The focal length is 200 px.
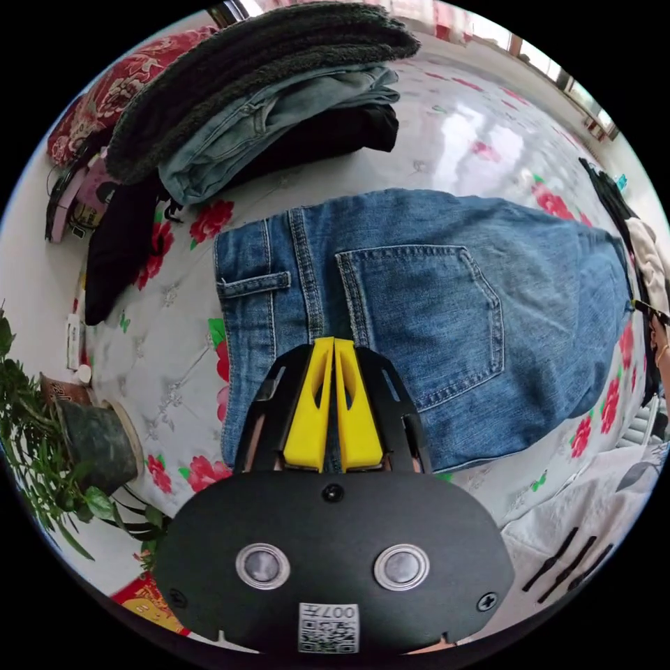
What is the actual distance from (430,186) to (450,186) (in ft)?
0.111

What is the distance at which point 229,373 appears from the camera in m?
0.199

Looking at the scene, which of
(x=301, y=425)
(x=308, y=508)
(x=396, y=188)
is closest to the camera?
(x=308, y=508)

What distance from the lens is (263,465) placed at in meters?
0.057

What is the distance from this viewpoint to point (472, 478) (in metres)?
0.166

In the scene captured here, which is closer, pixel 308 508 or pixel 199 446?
pixel 308 508

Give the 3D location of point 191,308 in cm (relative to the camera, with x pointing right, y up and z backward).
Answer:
(-19.0, 4.3, -21.2)

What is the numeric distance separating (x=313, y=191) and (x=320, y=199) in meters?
0.019

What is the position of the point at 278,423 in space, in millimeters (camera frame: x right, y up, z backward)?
(-23, -32, -71)

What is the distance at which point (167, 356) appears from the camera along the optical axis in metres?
0.214

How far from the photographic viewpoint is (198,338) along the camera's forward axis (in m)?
0.208

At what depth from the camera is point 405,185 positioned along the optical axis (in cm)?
19.8

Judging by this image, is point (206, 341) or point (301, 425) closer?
point (301, 425)

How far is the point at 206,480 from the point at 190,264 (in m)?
0.312

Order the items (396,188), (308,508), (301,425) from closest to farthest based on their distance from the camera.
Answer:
1. (308,508)
2. (301,425)
3. (396,188)

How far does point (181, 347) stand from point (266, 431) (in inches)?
9.15

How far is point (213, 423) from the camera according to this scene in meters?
0.202

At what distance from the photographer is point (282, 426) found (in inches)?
2.76

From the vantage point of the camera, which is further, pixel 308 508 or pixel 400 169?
pixel 400 169

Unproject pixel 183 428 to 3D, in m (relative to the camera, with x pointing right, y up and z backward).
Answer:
(-0.217, -0.123, -0.208)

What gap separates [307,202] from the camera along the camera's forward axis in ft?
0.676

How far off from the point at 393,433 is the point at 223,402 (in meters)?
0.207

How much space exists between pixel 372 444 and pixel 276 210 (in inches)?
10.43
